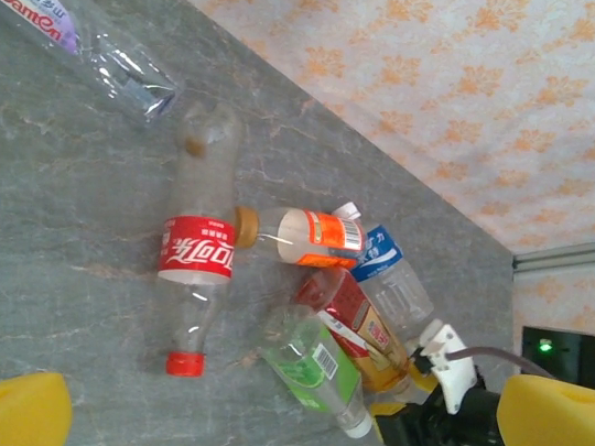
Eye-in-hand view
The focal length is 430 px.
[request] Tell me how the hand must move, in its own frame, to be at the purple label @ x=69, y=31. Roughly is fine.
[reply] The purple label @ x=69, y=31 is 16 centimeters to the left, 7 centimeters up and 29 centimeters forward.
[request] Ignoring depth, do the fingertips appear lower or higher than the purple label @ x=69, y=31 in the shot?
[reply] In the shot, the fingertips appear lower than the purple label @ x=69, y=31.
